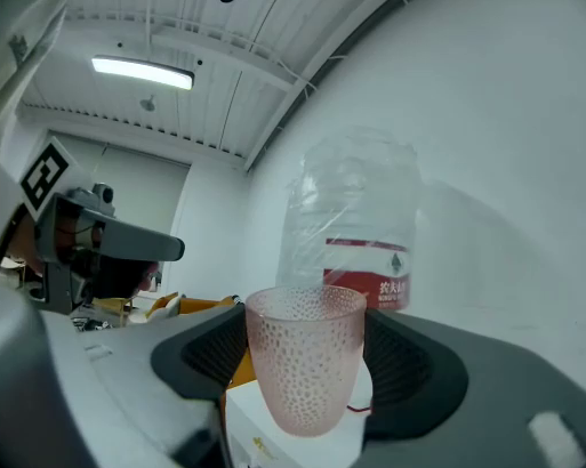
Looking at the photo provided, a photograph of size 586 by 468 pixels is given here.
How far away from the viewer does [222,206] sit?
9.365ft

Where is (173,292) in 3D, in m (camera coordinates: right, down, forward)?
(-1.837, 0.907, 2.328)

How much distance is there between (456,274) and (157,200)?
145.18 inches

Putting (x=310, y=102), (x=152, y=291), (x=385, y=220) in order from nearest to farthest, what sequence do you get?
(x=385, y=220), (x=310, y=102), (x=152, y=291)

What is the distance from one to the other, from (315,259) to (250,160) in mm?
2930

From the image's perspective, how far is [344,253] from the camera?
0.234 meters

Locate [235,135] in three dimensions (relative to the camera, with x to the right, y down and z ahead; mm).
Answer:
(-932, -1564, 2470)

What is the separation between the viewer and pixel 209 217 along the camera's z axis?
2.744 m

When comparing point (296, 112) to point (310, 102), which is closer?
point (310, 102)

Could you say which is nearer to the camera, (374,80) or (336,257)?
(336,257)

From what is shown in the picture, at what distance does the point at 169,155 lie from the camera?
2.586 meters

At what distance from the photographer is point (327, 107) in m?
1.101

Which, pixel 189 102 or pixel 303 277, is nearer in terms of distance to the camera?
pixel 303 277

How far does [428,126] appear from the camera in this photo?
0.418 m

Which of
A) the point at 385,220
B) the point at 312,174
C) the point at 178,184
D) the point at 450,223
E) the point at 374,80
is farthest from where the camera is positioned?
the point at 178,184

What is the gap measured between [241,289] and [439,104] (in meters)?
2.381

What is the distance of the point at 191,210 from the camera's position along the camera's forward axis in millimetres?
2643

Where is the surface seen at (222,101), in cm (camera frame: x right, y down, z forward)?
(-93.8, -168.9, 180.5)

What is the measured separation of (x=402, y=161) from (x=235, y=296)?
2272mm

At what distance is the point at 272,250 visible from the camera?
4.792 ft

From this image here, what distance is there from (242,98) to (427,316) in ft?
8.353

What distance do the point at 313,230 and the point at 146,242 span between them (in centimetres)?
21.3

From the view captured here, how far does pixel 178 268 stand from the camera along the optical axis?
7.988 ft
